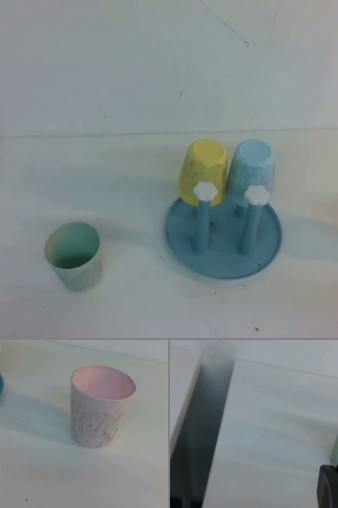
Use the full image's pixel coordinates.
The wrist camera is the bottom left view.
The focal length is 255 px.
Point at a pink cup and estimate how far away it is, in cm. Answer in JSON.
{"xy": [101, 406], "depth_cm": 26.5}
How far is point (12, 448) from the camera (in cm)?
29.9
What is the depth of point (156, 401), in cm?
42.4
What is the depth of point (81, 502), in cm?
26.1
